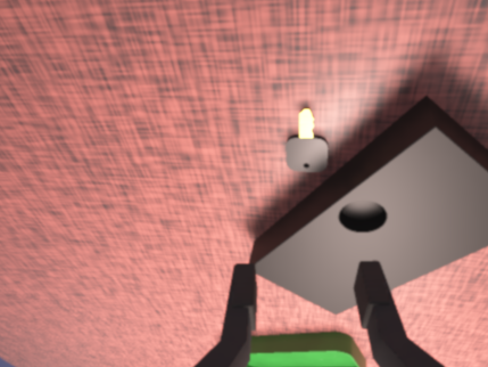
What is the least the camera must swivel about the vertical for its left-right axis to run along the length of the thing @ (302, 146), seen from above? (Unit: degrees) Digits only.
83

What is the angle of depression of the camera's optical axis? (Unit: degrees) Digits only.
46

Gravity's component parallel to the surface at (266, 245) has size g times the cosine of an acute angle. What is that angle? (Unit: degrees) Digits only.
1

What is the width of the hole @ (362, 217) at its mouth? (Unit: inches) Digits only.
1.1

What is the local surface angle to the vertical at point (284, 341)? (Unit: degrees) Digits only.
0

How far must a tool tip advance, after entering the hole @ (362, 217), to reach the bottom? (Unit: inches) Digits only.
0.5

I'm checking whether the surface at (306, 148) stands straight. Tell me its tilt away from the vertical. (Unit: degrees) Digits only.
90

